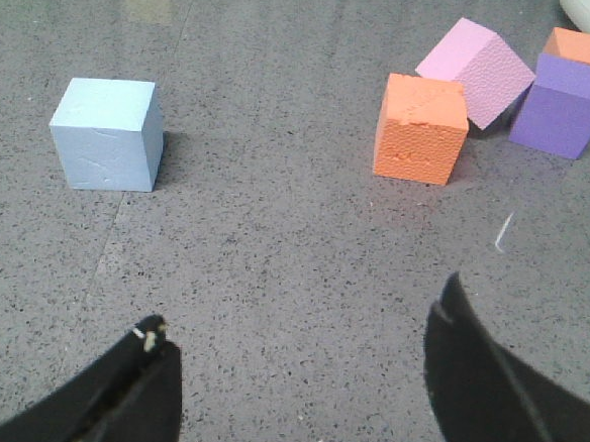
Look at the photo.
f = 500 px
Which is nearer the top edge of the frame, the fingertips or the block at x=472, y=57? the block at x=472, y=57
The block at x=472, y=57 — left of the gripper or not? no
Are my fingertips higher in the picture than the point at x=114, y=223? no
